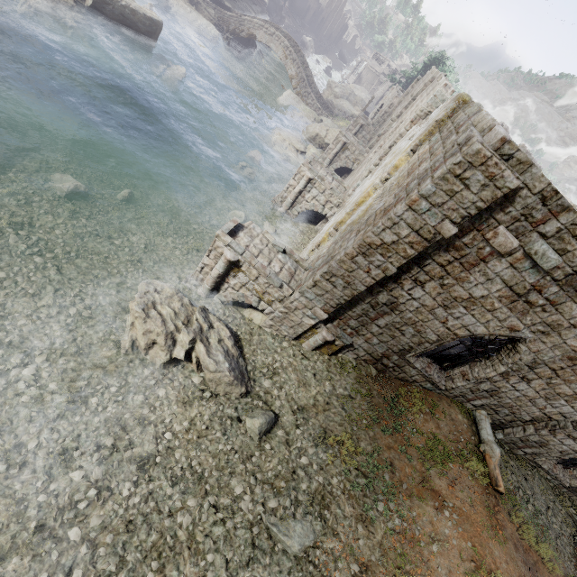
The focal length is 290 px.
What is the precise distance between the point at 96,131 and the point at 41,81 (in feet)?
12.1

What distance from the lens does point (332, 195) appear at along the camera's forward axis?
17.0 meters

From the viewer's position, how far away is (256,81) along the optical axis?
35.0m

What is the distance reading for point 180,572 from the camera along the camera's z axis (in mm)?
6141

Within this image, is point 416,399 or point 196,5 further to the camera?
point 196,5

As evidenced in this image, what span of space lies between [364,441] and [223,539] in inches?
187

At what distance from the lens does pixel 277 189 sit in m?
20.9

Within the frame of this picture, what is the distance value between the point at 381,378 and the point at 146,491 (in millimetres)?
8290

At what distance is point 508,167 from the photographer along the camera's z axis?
19.5 ft

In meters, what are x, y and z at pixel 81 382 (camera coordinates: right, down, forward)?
(-5.59, 2.54, 7.79)

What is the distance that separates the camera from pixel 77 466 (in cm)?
666

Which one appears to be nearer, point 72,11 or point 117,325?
point 117,325

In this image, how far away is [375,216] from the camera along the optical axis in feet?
27.1

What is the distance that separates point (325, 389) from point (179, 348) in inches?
203

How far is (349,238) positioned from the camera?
9.02m

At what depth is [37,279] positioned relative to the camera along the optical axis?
9.06m

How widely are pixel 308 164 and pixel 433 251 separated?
1115 cm

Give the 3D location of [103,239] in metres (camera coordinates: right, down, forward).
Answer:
(-7.24, -1.92, 11.28)

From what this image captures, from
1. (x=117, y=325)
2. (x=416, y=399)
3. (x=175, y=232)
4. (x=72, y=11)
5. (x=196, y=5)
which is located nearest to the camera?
(x=117, y=325)

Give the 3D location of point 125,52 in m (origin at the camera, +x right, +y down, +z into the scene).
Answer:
(-11.95, -17.31, 21.19)

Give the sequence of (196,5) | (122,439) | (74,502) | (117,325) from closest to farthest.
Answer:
(74,502), (122,439), (117,325), (196,5)

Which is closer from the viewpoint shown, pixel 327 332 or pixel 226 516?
pixel 226 516

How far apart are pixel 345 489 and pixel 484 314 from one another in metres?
6.35
